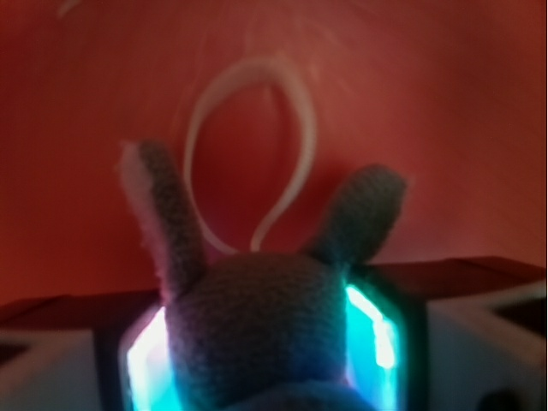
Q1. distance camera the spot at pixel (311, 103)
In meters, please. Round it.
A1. 0.09 m

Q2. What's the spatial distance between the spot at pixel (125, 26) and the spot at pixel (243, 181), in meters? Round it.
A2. 0.06 m

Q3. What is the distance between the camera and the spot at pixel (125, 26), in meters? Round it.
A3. 0.08 m

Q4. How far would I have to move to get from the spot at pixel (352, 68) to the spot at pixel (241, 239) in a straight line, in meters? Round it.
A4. 0.07 m

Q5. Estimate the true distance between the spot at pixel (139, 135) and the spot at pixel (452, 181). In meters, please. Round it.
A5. 0.11 m

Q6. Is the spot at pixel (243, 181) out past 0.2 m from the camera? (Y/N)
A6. N

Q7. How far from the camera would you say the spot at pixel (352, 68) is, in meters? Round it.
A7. 0.09 m

